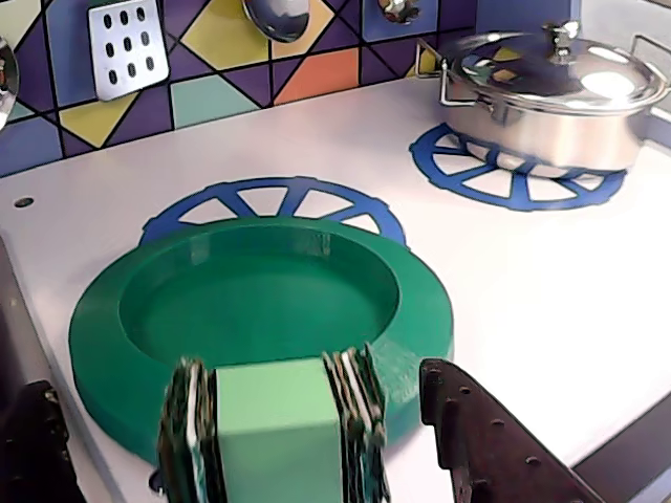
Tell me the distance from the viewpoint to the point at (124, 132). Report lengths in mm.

367 mm

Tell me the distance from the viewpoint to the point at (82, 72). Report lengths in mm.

336 mm

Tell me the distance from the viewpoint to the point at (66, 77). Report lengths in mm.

332 mm

